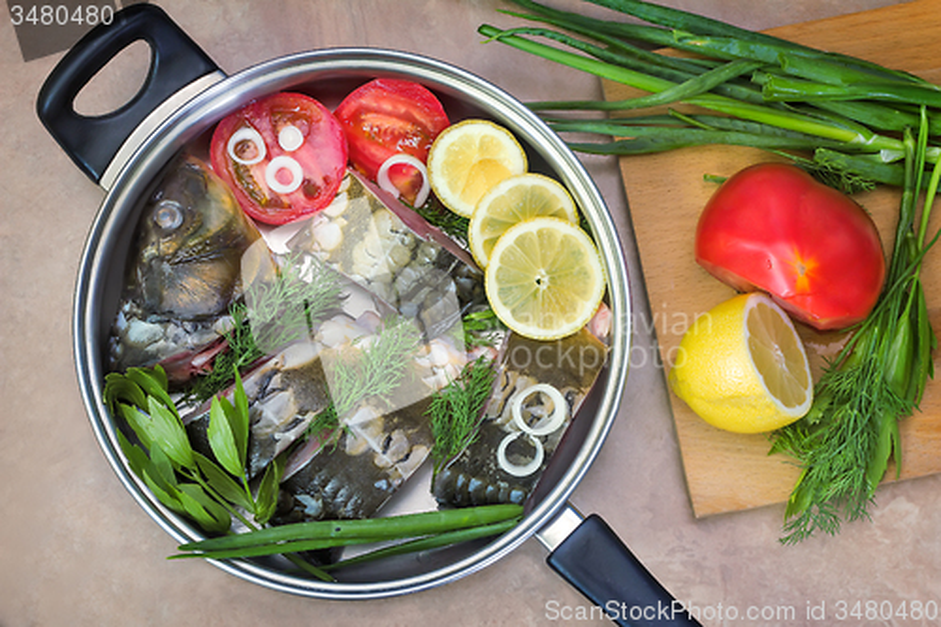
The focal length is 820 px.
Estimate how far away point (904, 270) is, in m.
0.429
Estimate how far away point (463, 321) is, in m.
0.414
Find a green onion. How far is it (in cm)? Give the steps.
Pixel: (349, 531)
Edge pixels: (179, 554), (522, 513)
Size in the image = √((522 - 179)² + (554 - 513)²) = 345 px
True size ≈ 15.7 cm
Depth = focal length × true size / size in the image = 820 × 15.7 / 345 = 37.3 cm
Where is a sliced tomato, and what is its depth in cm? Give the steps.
Pixel: (281, 157)
Edge pixels: (211, 151), (345, 162)
Size in the image = √((345 - 211)² + (162 - 151)²) = 134 px
True size ≈ 6.9 cm
Depth = focal length × true size / size in the image = 820 × 6.9 / 134 = 42.2 cm
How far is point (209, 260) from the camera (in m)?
0.399
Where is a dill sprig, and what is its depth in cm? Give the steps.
Pixel: (271, 319)
Edge pixels: (187, 400), (328, 268)
Size in the image = √((328 - 187)² + (400 - 268)²) = 193 px
True size ≈ 9.6 cm
Depth = focal length × true size / size in the image = 820 × 9.6 / 193 = 40.8 cm
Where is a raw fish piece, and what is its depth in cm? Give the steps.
Pixel: (181, 270)
Edge pixels: (149, 364), (211, 172)
Size in the image = √((211 - 149)² + (364 - 172)²) = 202 px
True size ≈ 9.8 cm
Depth = focal length × true size / size in the image = 820 × 9.8 / 202 = 39.8 cm
